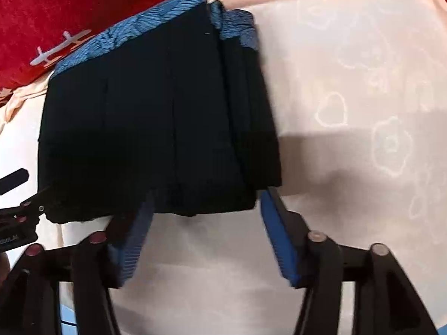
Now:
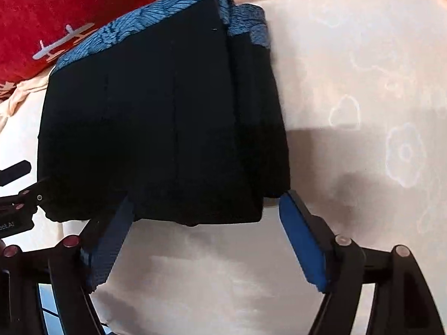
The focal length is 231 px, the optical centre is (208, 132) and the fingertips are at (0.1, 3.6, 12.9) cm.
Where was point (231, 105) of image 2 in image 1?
[224, 104]
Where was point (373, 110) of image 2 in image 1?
[359, 105]
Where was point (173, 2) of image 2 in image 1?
[168, 9]
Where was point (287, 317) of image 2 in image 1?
[284, 312]
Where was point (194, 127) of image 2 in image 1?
[189, 126]
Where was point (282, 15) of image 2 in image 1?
[271, 19]
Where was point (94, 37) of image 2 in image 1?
[93, 42]
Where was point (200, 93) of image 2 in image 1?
[195, 94]
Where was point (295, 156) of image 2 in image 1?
[286, 152]
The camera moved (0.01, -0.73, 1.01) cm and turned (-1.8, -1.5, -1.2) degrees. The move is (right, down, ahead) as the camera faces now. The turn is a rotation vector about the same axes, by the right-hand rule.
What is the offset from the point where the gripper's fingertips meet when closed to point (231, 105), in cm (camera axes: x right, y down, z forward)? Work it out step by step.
Match in image 1: (224, 104)
Lens distortion: small
Corrected for the turn = (224, 104) rotated by (1.8, 1.5, 1.2) degrees = (231, 97)
Parallax in y = 97 − 105 = -8 px, too small to triangulate
Depth by eye ≈ 15.3 cm
Right of the camera = (x − centre x) × depth ÷ focal length = (231 − 208) × 15.3 ÷ 231 = 1.5 cm
Down from the camera = (y − centre y) × depth ÷ focal length = (105 − 132) × 15.3 ÷ 231 = -1.8 cm
Offset = (right, down, depth) − fingertips = (1.5, -1.8, 15.3) − (0.1, 3.6, 12.9) = (1.4, -5.4, 2.4) cm
Would closing now pinch that exact spot? no
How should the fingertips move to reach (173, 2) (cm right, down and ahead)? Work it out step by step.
Match in image 1: (168, 9)
Lens distortion: too large to triangulate
Depth by eye ≈ 18.6 cm
Right of the camera ≈ -3.2 cm
Down from the camera ≈ -11.9 cm
Offset = (right, down, depth) − fingertips = (-3.2, -11.9, 18.6) − (0.1, 3.6, 12.9) = (-3.3, -15.5, 5.7) cm
Would closing now pinch that exact spot? no
